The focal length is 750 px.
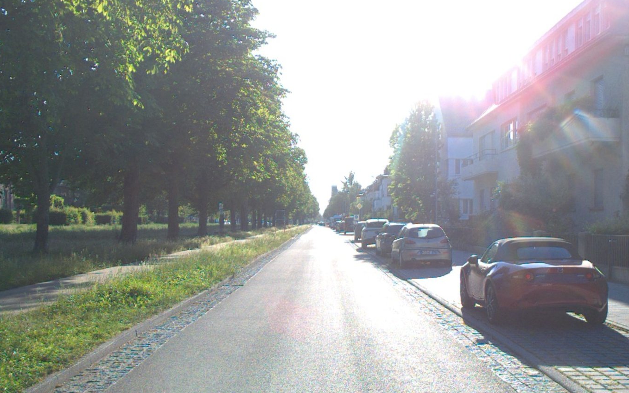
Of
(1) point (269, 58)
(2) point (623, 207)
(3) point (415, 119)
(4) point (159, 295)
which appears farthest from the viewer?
(3) point (415, 119)

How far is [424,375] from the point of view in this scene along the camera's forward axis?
291 inches

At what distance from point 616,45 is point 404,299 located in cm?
1446

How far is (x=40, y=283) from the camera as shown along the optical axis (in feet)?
54.1

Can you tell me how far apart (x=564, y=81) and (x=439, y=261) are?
34.1 feet

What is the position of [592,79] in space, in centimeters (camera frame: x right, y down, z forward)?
(1021, -411, 2726)

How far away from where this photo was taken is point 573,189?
2565 centimetres

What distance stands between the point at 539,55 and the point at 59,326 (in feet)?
98.6

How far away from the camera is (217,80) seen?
28.6 meters

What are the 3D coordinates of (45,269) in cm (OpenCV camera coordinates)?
(-632, 165, 1776)

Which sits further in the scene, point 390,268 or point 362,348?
point 390,268

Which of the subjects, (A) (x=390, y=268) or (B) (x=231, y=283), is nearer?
(B) (x=231, y=283)

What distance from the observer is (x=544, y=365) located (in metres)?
7.95

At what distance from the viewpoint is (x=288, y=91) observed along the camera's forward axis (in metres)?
30.7

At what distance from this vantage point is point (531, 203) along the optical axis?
26313 mm

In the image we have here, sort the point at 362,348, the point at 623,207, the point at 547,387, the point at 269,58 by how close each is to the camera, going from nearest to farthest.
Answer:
the point at 547,387
the point at 362,348
the point at 623,207
the point at 269,58

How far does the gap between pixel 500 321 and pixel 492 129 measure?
3314cm

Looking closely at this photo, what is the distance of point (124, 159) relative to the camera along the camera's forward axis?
26.5 meters

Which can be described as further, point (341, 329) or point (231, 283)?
point (231, 283)

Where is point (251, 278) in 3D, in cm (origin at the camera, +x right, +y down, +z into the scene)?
(-173, 216, 2075)

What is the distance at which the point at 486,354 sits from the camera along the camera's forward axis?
28.2ft

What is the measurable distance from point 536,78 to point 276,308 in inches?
874

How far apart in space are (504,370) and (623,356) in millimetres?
1650
